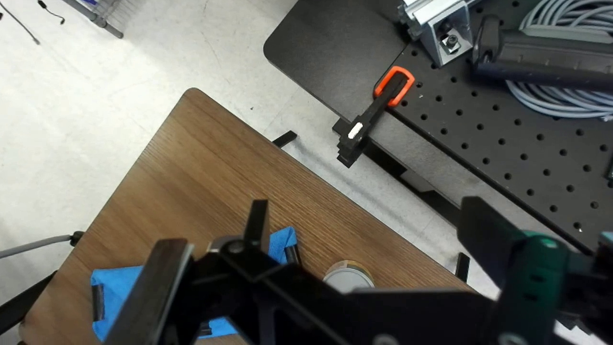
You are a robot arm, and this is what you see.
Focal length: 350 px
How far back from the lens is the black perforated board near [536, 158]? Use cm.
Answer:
About 35.8cm from the camera.
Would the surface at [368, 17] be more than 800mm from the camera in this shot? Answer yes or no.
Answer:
no
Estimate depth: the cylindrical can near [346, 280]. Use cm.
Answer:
Roughly 39.1cm from the viewpoint.
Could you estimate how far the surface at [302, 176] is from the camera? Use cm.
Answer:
Close to 47.3cm.
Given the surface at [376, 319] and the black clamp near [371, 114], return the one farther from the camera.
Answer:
That's the black clamp near [371, 114].
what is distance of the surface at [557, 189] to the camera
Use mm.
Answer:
It's 351mm away.
